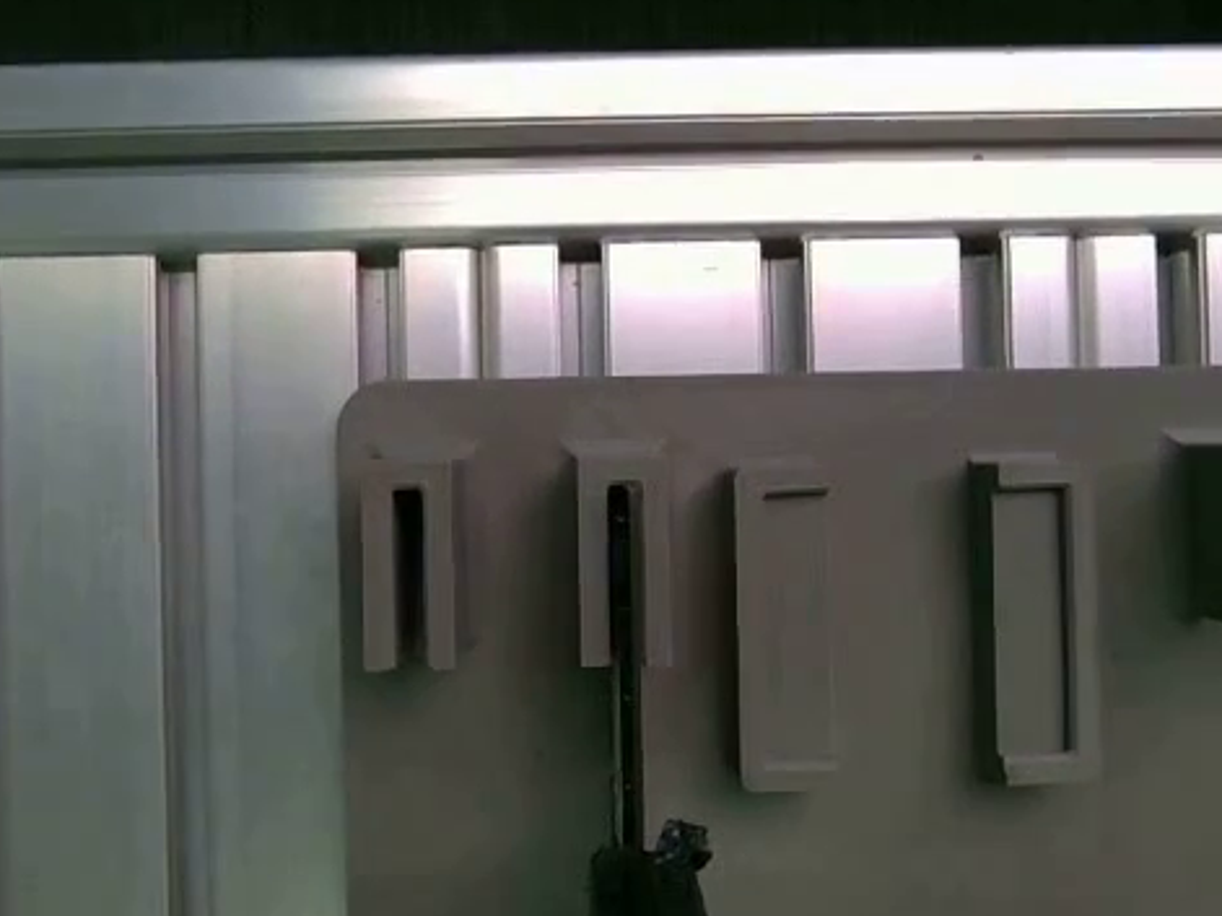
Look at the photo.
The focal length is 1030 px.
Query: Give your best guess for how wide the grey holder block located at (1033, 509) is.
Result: Approximately 0.8 in
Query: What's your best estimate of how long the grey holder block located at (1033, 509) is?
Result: Approximately 2.3 in
